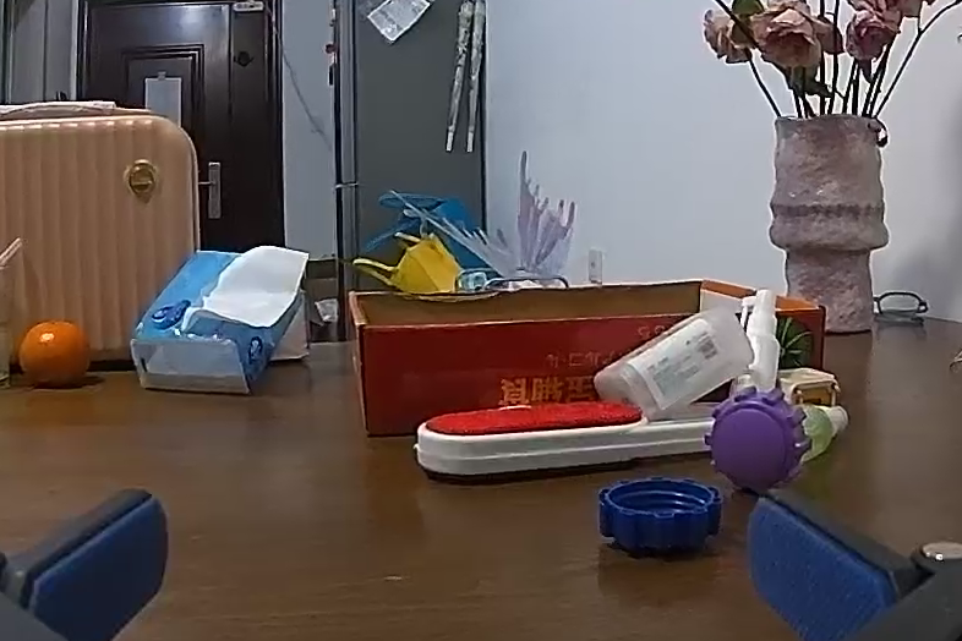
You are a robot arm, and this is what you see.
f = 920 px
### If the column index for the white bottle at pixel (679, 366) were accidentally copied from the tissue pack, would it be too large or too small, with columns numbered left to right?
Too small

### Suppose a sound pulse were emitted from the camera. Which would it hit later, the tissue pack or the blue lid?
The tissue pack

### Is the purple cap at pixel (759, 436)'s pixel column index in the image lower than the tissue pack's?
No

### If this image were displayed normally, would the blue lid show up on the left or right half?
Right

